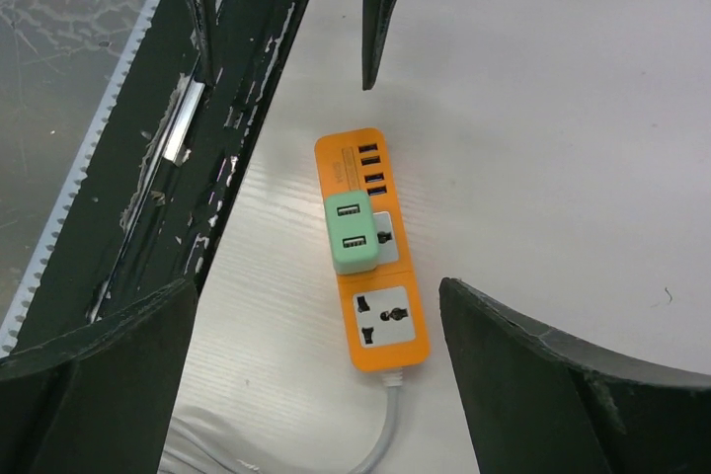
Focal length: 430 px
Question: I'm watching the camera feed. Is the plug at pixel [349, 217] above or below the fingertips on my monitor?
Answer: In the picture, the plug at pixel [349, 217] is above the fingertips.

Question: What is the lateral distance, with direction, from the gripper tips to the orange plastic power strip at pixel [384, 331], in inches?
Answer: For the orange plastic power strip at pixel [384, 331]: 1.6 in to the right.

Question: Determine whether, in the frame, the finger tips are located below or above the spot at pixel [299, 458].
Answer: In the frame, the finger tips are above the spot at pixel [299, 458].

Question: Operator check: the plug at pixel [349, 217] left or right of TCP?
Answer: The plug at pixel [349, 217]? right.

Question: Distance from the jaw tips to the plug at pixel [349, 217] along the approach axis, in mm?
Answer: 73 mm more.

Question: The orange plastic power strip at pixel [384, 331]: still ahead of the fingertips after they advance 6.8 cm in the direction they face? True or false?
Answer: False

